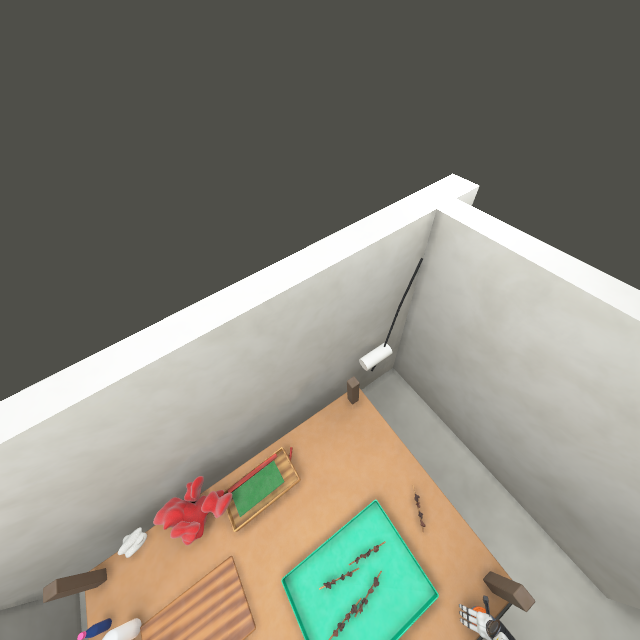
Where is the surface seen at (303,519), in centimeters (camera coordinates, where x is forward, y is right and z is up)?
(153.1, -9.4, -113.6)

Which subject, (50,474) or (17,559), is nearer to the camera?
(50,474)

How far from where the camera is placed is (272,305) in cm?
116.2

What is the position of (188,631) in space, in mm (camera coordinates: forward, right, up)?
(1305, -639, -1513)

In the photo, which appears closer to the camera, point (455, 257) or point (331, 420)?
point (455, 257)

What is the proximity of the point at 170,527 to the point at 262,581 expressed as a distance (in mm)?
619

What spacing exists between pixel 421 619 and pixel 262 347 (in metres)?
1.485

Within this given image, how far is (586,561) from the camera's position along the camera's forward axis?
1764 mm

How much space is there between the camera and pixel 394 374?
110.93 inches

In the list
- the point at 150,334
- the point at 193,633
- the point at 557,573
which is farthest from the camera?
the point at 557,573

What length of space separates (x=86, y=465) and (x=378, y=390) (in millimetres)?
2248

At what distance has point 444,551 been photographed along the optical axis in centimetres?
139.4

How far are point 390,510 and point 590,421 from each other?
1079mm

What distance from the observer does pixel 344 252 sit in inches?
49.05

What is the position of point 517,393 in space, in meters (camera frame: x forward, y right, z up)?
(1.535, 1.128, -0.420)

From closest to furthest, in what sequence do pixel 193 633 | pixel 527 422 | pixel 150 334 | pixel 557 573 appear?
pixel 150 334
pixel 193 633
pixel 527 422
pixel 557 573

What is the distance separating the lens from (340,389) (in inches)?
94.11

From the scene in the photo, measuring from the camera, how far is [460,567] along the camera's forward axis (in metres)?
1.354

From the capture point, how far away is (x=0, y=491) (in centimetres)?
100.6

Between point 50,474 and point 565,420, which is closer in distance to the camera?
point 50,474

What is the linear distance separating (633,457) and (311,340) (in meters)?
1.521

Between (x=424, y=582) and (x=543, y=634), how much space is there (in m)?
1.208

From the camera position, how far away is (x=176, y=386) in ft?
3.816
